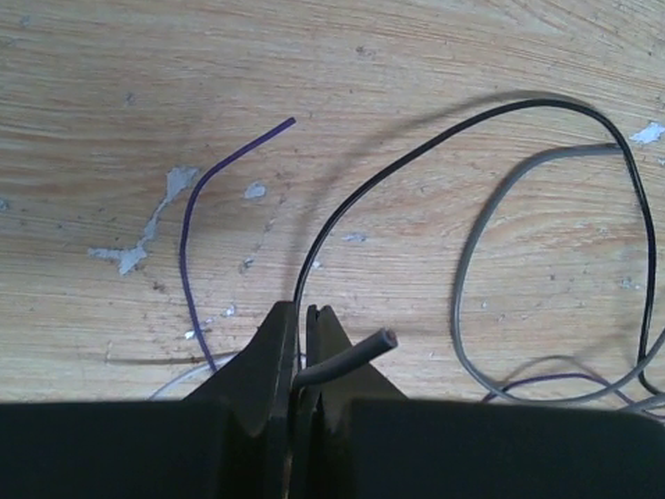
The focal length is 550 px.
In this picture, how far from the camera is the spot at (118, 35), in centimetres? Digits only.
15.0

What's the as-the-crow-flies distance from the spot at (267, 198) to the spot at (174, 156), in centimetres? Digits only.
3.2

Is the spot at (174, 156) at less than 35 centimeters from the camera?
Yes.

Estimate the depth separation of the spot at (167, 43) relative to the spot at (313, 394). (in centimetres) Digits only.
6.9

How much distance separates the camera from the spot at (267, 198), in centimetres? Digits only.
17.7

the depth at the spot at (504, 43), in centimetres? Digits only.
19.0

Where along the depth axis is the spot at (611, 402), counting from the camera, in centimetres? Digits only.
25.9

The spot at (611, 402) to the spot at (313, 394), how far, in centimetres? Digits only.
22.3

